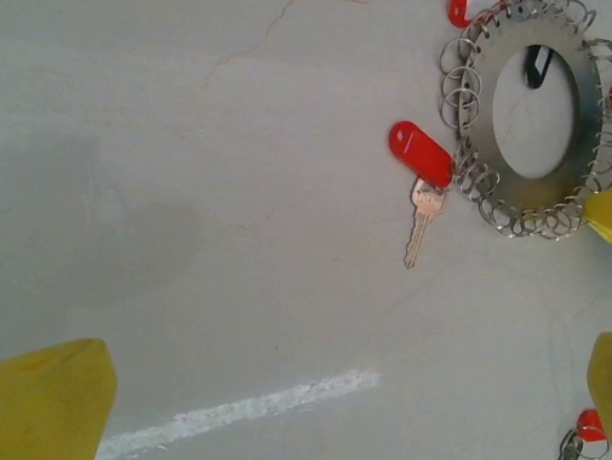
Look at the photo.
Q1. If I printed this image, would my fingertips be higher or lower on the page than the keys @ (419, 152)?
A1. lower

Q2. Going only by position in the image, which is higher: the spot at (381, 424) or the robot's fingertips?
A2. the robot's fingertips

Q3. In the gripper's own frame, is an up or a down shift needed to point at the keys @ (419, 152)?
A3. down

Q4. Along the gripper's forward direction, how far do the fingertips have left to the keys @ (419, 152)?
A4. 17.1 cm

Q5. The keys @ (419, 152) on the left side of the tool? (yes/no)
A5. no

